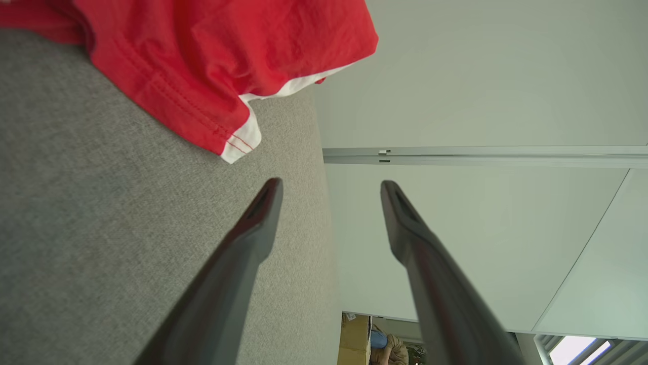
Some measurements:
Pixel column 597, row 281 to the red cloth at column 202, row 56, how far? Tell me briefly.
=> Straight line: 1.249 m.
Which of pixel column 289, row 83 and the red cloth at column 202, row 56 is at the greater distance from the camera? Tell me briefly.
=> Pixel column 289, row 83 is more distant.
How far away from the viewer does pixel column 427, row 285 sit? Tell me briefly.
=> The camera is 0.068 m from pixel column 427, row 285.
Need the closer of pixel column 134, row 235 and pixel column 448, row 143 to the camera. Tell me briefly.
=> Pixel column 134, row 235 is in front.
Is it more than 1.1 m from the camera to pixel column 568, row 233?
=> No
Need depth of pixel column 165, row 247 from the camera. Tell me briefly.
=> Approximately 0.128 m.
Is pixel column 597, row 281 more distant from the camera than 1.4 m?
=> No
